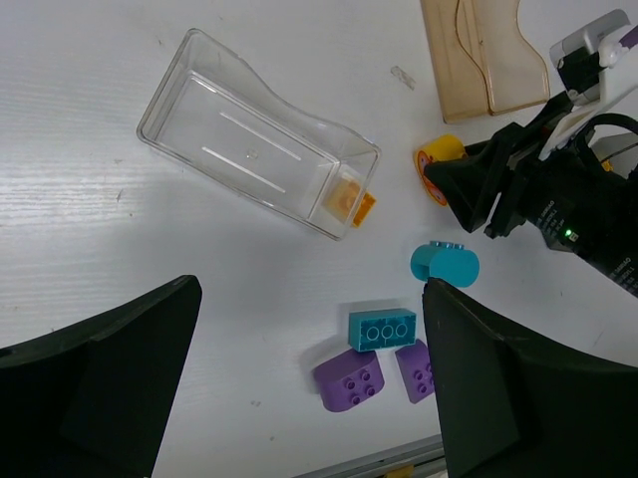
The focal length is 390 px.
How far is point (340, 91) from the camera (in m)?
0.356
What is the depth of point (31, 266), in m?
0.279
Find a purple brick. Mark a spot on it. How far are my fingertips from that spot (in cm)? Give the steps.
Where the fingertips would meet: pixel (302, 286), depth ≈ 14.9 cm
Purple brick: pixel (349, 378), depth ≈ 34.3 cm
Ahead = object depth − fingertip depth = 34.3 − 14.9 = 19.4 cm
Right of the fingertips ≈ 3.3 cm
Down from the fingertips ≈ 10.3 cm
Distance = √(ahead² + right² + down²) = √(19.4² + 3.3² + 10.3²) = 22.2 cm
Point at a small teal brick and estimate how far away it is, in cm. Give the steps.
Position in the image: (375, 329)
Edges: (349, 332), (415, 327)
Size in the image = √((415 − 349)² + (332 − 327)²) = 66 px
Physical size ≈ 6.6 cm
Distance = focal length × physical size ÷ size in the image = 390 × 6.6 ÷ 66 = 39.0 cm
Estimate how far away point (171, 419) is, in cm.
32.7
